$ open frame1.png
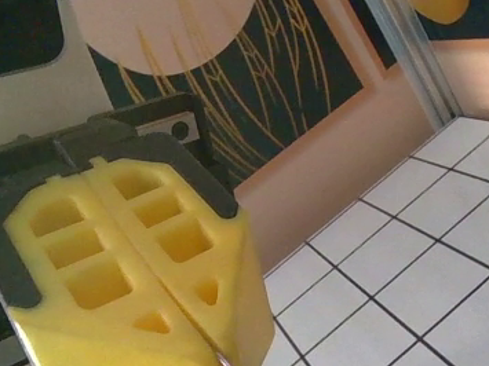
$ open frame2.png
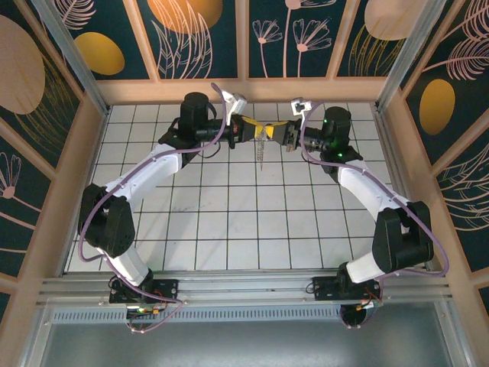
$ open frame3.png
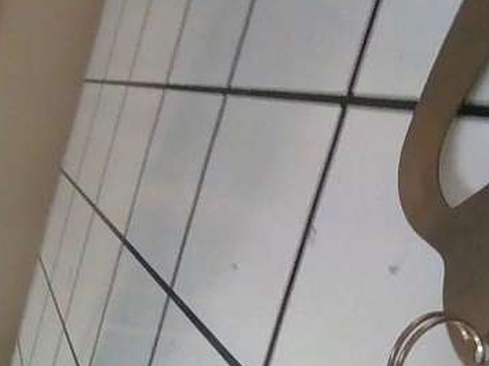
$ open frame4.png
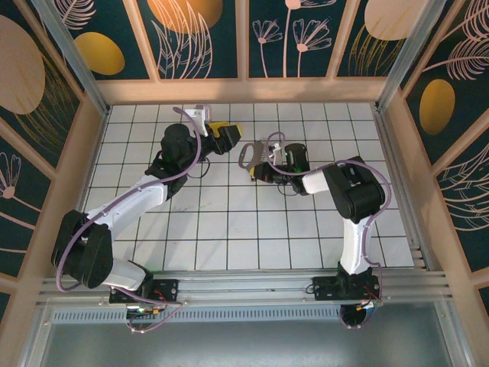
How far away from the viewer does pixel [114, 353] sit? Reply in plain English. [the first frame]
The camera is 9.5 centimeters from pixel [114, 353].
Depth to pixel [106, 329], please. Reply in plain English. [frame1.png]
Roughly 9.7 centimeters from the viewpoint.
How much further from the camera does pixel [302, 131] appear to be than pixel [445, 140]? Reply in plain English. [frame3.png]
About 6.3 centimeters further away.
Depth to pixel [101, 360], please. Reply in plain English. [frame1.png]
Roughly 9.6 centimeters.
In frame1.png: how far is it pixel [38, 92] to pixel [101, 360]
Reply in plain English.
Looks like 8.5 centimeters.
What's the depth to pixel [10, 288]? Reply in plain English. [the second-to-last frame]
That's 67.7 centimeters.
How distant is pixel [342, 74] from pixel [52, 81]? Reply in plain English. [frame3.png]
roughly 54.6 centimeters
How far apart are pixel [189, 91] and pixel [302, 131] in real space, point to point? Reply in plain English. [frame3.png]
Looks like 13.2 centimeters.
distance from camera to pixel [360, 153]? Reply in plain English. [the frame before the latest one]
It's 16.1 centimeters away.
